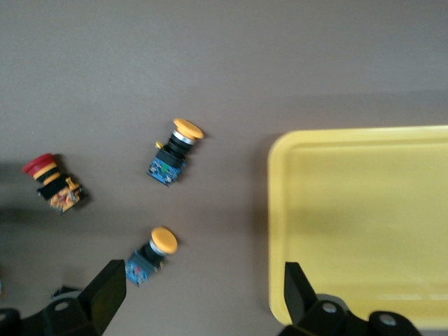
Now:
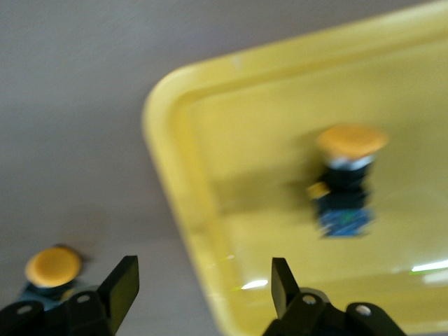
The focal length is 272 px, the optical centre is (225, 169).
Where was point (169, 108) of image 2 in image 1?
[288, 149]
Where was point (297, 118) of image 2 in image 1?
[347, 170]
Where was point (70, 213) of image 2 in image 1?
[185, 204]
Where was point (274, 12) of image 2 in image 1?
[346, 113]
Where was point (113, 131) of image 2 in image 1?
[238, 156]
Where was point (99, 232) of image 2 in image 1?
[200, 221]
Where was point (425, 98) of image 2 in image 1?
[418, 172]
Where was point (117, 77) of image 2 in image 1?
[252, 126]
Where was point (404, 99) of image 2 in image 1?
[406, 170]
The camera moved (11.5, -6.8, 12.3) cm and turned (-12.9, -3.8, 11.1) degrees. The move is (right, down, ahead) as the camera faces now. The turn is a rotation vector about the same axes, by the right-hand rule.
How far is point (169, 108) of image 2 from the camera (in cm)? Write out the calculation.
Same point in image 1: (288, 149)
Lens distortion: small
With the camera's turn undone = (288, 149) rotated by (12.9, 3.8, -11.1) degrees = (299, 70)
Parallax in x = 299 - 169 = 130 px
Pixels from centre = 299 - 225 = 74 px
Depth = (focal length × move right - pixels from centre × move ahead) / parallax = (272 × 11.5 - 74 × 12.3) / 130 = (3128 - 910.2) / 130 = 2217.8 / 130 = 17.1 cm
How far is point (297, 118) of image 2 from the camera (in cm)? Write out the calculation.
Same point in image 1: (347, 170)
Lens distortion: small
With the camera's turn undone = (347, 170) rotated by (12.9, 3.8, -11.1) degrees = (366, 80)
Parallax in x = 366 - 297 = 69 px
Pixels from centre = 366 - 225 = 141 px
Depth = (focal length × move right - pixels from centre × move ahead) / parallax = (272 × 11.5 - 141 × 12.3) / 69 = (3128 - 1734.3) / 69 = 1393.7 / 69 = 20.2 cm
